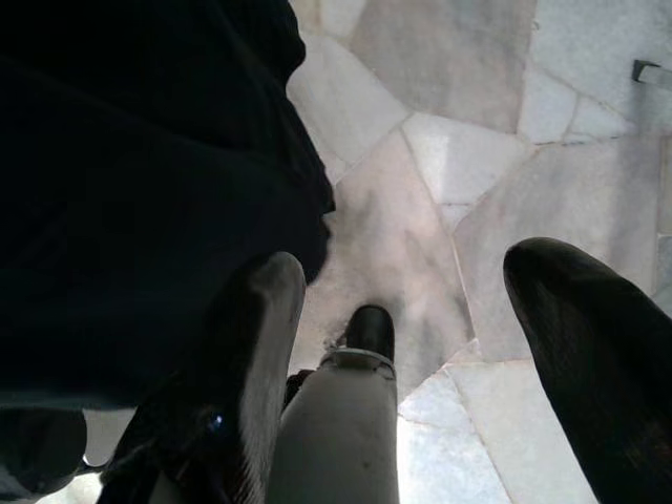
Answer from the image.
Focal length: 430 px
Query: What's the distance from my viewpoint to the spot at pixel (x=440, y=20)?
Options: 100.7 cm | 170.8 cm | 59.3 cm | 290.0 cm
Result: 59.3 cm
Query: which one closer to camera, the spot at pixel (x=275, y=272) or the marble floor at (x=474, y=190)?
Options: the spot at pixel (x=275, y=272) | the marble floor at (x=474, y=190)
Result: the spot at pixel (x=275, y=272)
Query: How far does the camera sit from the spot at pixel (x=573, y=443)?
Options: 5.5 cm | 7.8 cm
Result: 7.8 cm
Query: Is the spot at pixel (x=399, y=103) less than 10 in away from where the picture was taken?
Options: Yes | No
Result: No
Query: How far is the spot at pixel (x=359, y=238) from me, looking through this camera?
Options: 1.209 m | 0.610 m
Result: 0.610 m
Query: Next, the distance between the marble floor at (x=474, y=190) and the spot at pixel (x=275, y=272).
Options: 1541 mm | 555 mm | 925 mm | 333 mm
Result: 555 mm
